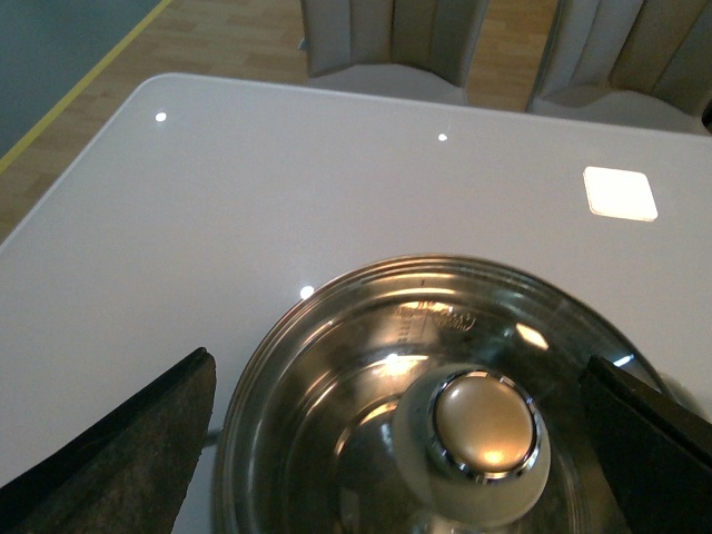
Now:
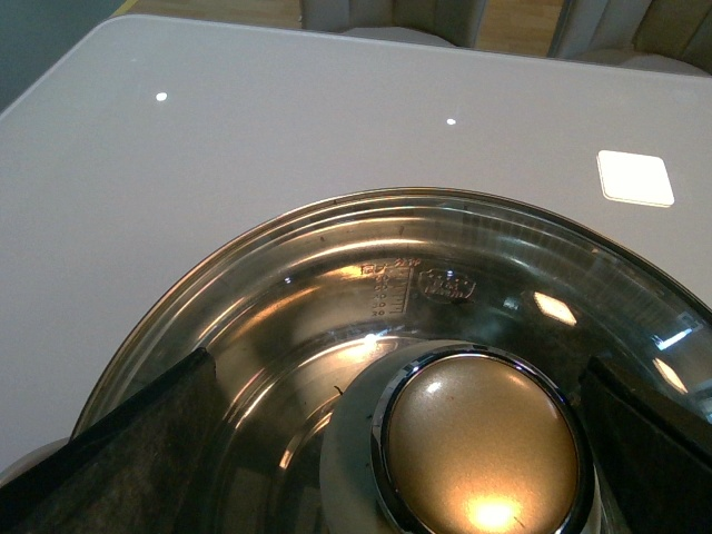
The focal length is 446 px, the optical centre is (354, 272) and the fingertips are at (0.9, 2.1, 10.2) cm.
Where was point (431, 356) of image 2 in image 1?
[453, 375]
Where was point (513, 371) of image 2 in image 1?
[499, 383]
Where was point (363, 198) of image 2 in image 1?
[396, 262]
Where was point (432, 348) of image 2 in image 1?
[453, 370]
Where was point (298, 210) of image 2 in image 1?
[353, 271]
